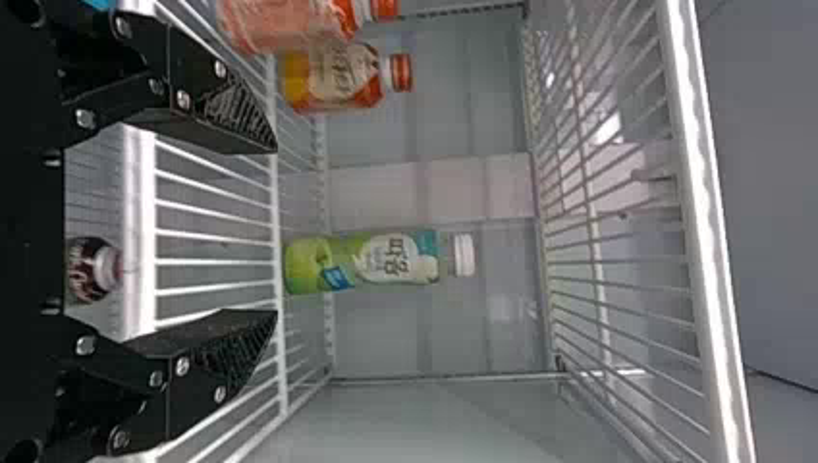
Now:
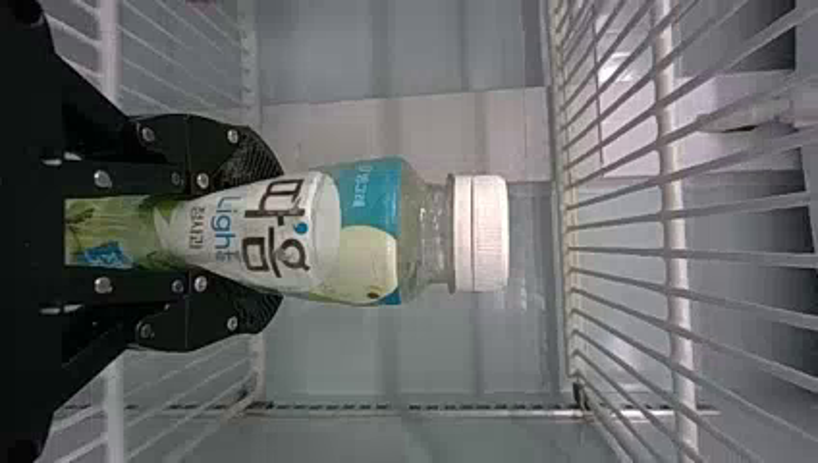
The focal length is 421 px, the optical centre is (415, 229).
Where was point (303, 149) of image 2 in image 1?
[361, 199]
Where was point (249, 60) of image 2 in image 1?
[322, 139]
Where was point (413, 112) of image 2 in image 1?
[438, 172]
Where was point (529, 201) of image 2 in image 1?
[520, 231]
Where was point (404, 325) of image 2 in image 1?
[435, 321]
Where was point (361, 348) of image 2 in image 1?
[405, 339]
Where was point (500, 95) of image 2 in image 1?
[497, 159]
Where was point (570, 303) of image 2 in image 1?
[551, 301]
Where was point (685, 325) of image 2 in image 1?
[602, 300]
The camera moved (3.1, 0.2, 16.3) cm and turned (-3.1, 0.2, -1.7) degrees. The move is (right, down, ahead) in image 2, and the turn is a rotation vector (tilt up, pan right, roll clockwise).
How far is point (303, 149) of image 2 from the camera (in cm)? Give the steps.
Same point in image 1: (361, 199)
Lens distortion: small
With the camera's turn undone = (361, 199) rotated by (3.1, -0.2, 1.7) degrees = (360, 174)
Shift in x = 360 - 303 = 57 px
Pixels from centre = 360 - 415 = -55 px
Depth = (focal length * move right - pixels from centre * move ahead) / shift = (421 * 3.1 - (-55) * 16.3) / 57 = (1305.1 - (-896.5)) / 57 = 2201.6 / 57 = 38.6 cm
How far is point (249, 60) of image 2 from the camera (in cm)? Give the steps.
Same point in image 1: (322, 139)
Lens distortion: small
With the camera's turn undone = (322, 139) rotated by (3.1, -0.2, 1.7) degrees = (322, 112)
Shift in x = 322 - 249 = 73 px
Pixels from centre = 322 - 415 = -93 px
Depth = (focal length * move right - pixels from centre * move ahead) / shift = (421 * 3.1 - (-93) * 16.3) / 73 = (1305.1 - (-1515.9)) / 73 = 2821 / 73 = 38.6 cm
